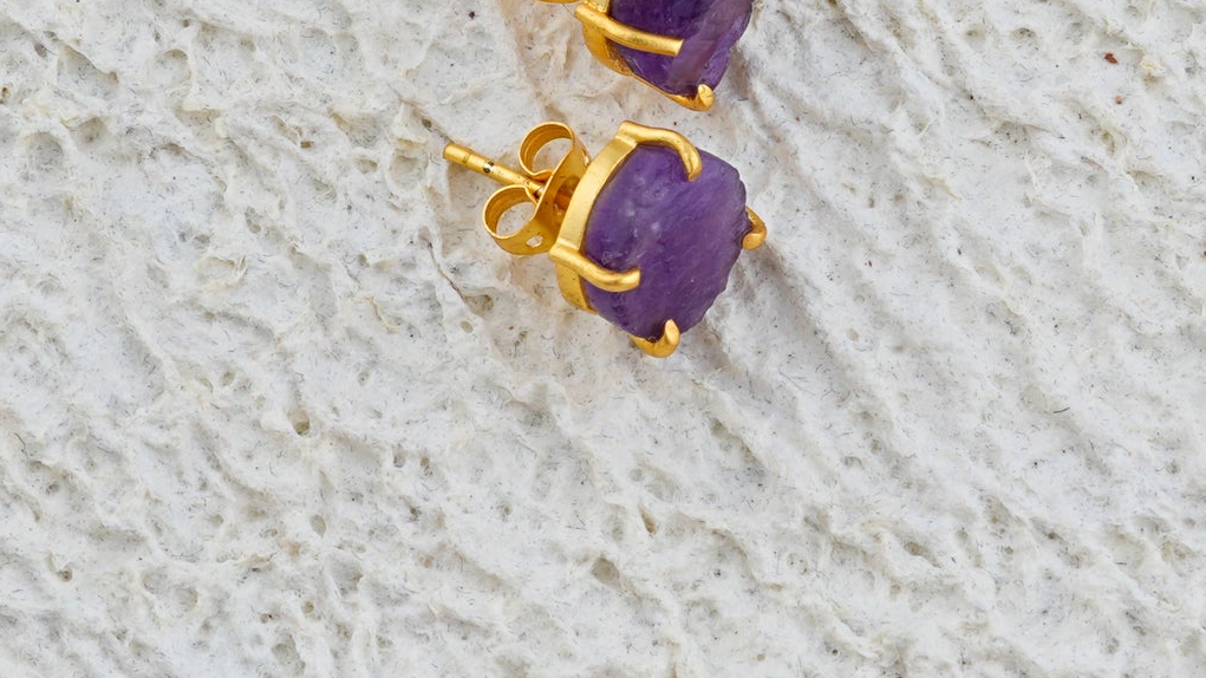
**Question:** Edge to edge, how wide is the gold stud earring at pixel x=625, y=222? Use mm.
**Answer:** 9 millimetres.

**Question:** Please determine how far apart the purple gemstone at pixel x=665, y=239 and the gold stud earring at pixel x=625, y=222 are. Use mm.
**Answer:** 2 millimetres.

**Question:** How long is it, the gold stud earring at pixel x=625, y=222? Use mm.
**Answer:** 15 millimetres.

